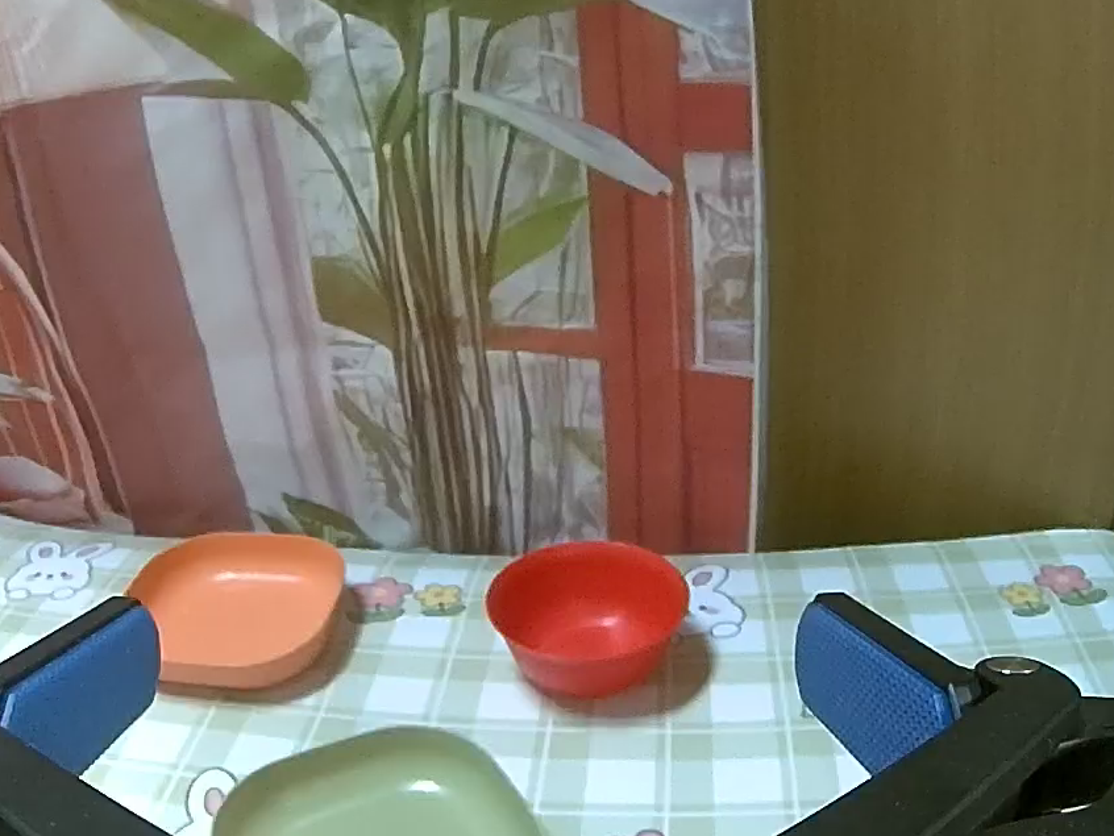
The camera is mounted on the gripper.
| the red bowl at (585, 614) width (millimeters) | 112 |
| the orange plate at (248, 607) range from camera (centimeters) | 64.8 |
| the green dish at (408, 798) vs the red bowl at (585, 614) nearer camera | green dish |
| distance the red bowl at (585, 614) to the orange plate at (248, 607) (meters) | 0.229 |
